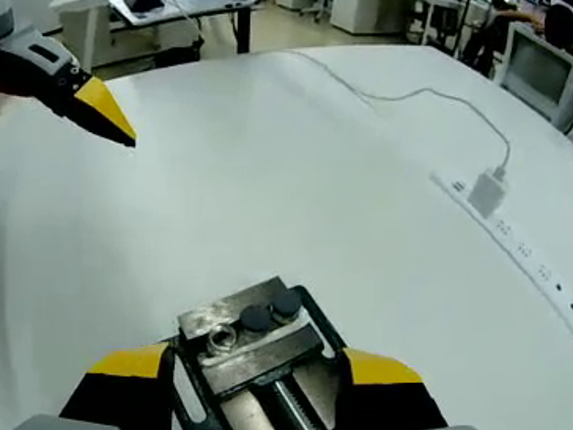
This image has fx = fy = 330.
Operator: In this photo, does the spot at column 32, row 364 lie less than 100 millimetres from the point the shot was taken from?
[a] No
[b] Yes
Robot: a
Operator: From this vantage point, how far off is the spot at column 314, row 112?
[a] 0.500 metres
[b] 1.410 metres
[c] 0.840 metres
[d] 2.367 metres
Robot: a
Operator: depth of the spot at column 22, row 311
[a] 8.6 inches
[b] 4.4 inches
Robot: a
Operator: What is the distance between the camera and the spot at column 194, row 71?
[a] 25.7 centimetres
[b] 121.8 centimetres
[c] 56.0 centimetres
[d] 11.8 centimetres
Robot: c
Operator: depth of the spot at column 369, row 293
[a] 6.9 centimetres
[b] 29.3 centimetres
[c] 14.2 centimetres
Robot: b
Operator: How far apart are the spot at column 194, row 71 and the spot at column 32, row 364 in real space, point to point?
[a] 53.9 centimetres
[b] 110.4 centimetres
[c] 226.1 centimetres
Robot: a
